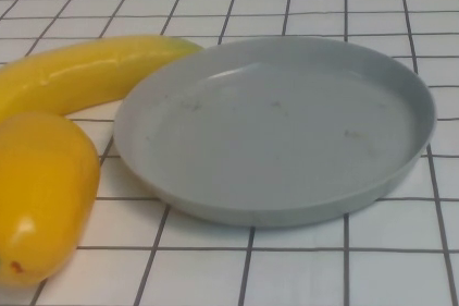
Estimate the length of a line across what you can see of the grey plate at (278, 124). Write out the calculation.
Physical span ≈ 18.8 cm
Opposite edges: (114, 132), (433, 132)
Span in pixels = 433 - 114 = 319 px
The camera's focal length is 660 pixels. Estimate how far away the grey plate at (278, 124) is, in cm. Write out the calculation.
Depth = focal length · physical span / span in pixels = 660 · 18.8 / 319 = 38.9 cm
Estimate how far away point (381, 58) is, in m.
0.46
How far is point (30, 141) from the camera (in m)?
0.33
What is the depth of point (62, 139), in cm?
33.9
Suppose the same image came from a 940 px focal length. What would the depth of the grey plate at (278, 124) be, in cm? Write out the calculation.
Depth = focal length · physical span / span in pixels = 940 · 18.8 / 319 = 55.4 cm
